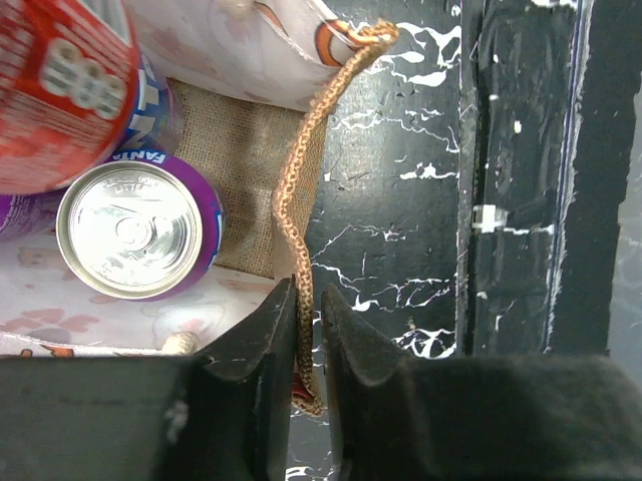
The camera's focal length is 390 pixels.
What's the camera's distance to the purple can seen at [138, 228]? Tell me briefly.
0.15 m or so.
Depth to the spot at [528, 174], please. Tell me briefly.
0.29 m or so.
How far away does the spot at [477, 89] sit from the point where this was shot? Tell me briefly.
Around 0.28 m.
